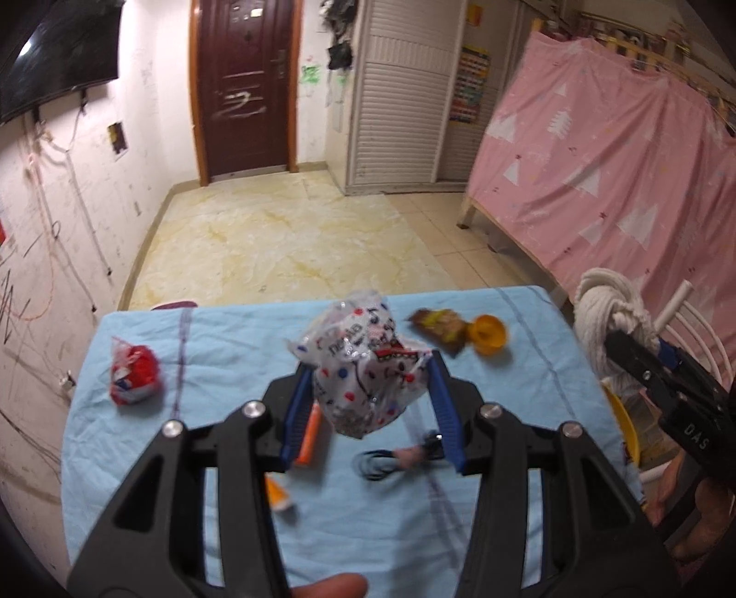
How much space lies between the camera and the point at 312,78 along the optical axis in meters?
1.80

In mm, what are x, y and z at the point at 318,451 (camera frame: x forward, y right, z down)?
(186, -41, 121)

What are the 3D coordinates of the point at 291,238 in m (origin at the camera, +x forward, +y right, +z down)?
(1.629, -0.481, -0.309)

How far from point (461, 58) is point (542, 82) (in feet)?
2.66

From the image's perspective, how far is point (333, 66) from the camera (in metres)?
1.44

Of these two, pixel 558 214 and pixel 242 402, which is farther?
pixel 558 214

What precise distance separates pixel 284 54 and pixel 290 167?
3.494ft

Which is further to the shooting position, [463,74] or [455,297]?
[463,74]

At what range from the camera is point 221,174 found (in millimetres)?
2134

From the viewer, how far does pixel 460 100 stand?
1805mm

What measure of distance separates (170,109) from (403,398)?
102.58 inches

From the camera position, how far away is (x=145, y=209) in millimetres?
1410

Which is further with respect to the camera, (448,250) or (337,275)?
(448,250)

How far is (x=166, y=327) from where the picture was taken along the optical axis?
0.782ft

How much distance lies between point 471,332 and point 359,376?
19.2cm

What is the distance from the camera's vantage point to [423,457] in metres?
0.18

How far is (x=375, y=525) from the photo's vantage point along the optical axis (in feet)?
0.49

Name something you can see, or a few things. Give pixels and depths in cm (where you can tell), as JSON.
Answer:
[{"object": "crumpled plastic bag", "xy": [364, 364], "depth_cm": 9.8}, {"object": "table", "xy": [107, 452]}, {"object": "snack packet", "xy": [437, 324], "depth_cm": 27.2}, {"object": "bowl", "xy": [490, 334], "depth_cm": 27.3}]
